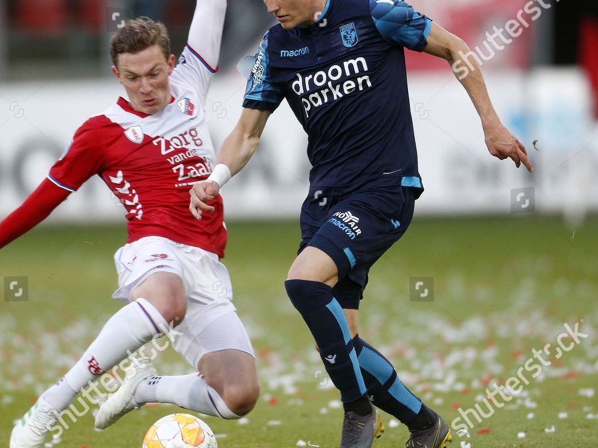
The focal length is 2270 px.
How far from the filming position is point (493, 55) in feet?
109

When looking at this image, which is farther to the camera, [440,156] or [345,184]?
[440,156]

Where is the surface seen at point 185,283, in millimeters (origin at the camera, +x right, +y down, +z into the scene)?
(-552, 288, 11033)

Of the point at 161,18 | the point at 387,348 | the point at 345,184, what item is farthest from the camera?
the point at 161,18

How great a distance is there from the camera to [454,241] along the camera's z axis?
29.6 metres

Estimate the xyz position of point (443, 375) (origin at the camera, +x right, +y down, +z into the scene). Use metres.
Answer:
(1.01, 1.06, 15.77)

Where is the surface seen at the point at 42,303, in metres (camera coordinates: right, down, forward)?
(-2.62, 0.81, 23.18)

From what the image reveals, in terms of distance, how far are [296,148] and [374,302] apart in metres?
9.50

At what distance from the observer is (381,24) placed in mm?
10573

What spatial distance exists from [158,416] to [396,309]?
8.04 meters

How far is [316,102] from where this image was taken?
10760mm

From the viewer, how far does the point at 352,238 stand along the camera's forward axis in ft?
33.3

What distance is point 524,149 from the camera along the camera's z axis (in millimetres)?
10113

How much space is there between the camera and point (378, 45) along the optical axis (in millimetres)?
10707

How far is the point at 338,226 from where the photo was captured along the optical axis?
1020 cm

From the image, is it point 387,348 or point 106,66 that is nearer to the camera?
point 387,348

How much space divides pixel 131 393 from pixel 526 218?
917 inches

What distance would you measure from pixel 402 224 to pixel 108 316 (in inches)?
424

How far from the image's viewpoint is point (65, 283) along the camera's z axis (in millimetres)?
25411

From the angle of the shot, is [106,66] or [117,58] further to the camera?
[106,66]

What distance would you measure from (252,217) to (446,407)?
1819 centimetres

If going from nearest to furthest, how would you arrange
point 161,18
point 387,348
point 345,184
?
point 345,184 < point 387,348 < point 161,18

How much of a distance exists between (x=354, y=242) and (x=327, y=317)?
1.26ft
